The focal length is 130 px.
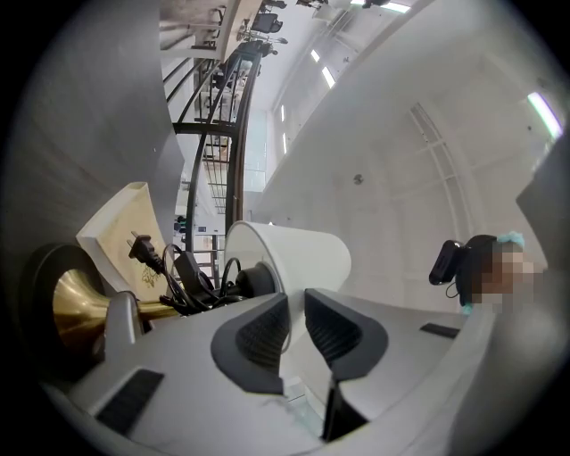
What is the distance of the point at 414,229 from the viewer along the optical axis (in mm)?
1581

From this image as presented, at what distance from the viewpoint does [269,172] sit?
4917mm

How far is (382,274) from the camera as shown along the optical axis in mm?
2104

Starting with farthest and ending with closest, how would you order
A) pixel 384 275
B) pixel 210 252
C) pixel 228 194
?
pixel 210 252
pixel 384 275
pixel 228 194

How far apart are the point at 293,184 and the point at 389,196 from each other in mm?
2464

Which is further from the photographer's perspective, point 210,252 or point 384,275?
point 210,252

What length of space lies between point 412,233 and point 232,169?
98.08 inches

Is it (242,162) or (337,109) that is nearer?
(242,162)

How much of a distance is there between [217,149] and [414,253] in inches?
189.40

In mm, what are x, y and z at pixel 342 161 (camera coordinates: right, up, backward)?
(1259, 1493, -2655)

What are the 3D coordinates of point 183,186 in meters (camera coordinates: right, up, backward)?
(-4.817, 1.958, -5.392)

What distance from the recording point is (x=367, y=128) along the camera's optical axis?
178.5cm

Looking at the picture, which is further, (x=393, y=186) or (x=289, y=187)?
(x=289, y=187)

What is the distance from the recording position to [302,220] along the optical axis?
14.600 ft

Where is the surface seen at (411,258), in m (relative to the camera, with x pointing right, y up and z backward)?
(1.997, -0.493, -1.611)

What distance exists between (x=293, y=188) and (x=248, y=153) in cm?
238.8

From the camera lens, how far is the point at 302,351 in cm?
329.9

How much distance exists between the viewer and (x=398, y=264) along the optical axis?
182.5 centimetres

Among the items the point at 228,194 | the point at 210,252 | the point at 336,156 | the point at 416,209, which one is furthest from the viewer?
the point at 210,252

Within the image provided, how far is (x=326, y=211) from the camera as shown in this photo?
138.38 inches

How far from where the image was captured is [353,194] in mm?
2687

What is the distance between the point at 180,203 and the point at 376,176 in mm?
6970

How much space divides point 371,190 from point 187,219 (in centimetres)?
283.5
